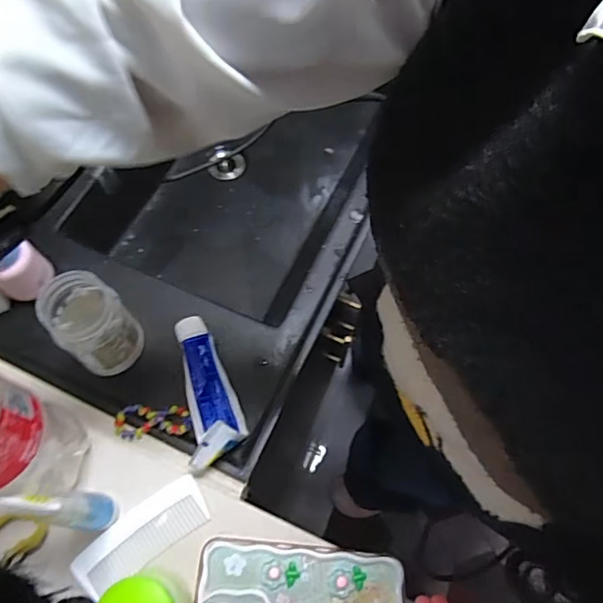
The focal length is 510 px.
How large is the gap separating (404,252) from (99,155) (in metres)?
0.16

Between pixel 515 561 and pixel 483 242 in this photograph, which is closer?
pixel 483 242

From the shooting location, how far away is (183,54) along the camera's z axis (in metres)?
0.22

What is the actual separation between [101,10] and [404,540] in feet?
3.96

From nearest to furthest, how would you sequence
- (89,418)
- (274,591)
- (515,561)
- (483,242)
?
(483,242) < (515,561) < (274,591) < (89,418)

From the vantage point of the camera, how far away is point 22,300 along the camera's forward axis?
607mm

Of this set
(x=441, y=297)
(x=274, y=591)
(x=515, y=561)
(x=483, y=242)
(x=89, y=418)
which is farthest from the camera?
(x=89, y=418)

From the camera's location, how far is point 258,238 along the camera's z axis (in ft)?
2.61

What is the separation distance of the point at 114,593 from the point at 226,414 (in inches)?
8.67

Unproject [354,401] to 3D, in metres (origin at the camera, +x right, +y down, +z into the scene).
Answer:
(0.140, 0.262, 1.324)

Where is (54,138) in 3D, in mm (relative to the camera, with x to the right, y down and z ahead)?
(-120, -80, 246)

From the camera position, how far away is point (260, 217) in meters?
0.81

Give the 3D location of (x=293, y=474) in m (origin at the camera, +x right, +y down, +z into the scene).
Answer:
(-0.028, 0.574, 1.681)

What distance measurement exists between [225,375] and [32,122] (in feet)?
1.25

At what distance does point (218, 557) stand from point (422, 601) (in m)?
0.16

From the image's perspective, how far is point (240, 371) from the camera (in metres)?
0.59

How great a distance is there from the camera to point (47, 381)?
57.2cm

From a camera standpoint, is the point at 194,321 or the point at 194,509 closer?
the point at 194,509

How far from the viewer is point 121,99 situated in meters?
0.24

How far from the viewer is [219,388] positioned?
57.1 centimetres

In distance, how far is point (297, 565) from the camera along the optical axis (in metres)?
0.41

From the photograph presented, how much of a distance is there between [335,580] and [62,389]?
35.7cm
